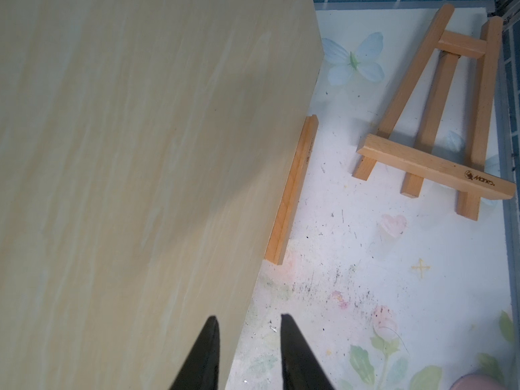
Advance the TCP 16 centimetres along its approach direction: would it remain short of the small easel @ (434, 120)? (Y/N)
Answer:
Y
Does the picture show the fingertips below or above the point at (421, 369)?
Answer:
The fingertips appear above the point at (421, 369) in the picture.
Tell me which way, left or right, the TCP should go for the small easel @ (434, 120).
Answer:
That's right.
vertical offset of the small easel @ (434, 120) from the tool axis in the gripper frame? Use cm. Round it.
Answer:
Around 3 centimetres up, I think.
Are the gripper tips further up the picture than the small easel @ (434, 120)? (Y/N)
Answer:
N.
